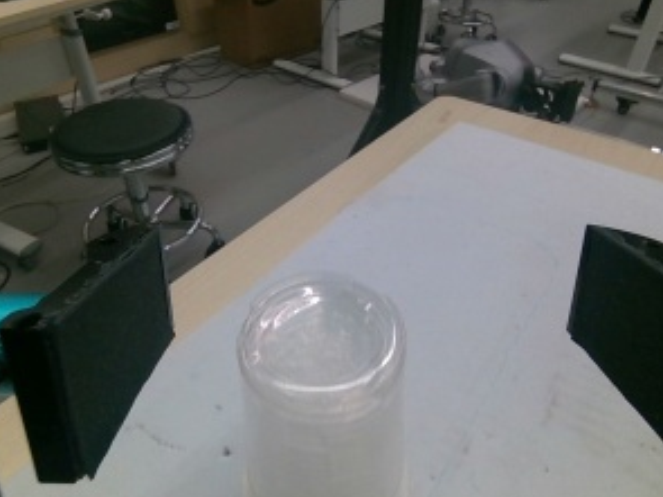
Compare the depth of pixel column 376, row 194 and pixel column 117, row 154. Which is farther? Answer in a sentence. Pixel column 117, row 154 is the farther one.
Find how much deeper pixel column 270, row 104 is than pixel column 239, row 151 in this image. In m, please. Roughly is fine. Tell me briefly. Estimated 0.3 metres.
0.6 metres: is pixel column 16, row 264 farther than that from the camera? Write 1 for yes and 0 for no. 1
is pixel column 120, row 77 behind pixel column 192, row 208 depth-wise
Write 1 for yes and 0 for no. 1
What's the length of the vector from pixel column 16, row 264 to pixel column 270, row 104 in m? Roughly is fine. Tell me briefly. Best guess: 1.2 metres.
Find the real distance, not the image one, between pixel column 376, row 194 and pixel column 120, row 77. In m, please. Roughly is fine. Tell me briefly. Around 2.3 metres, point to point.
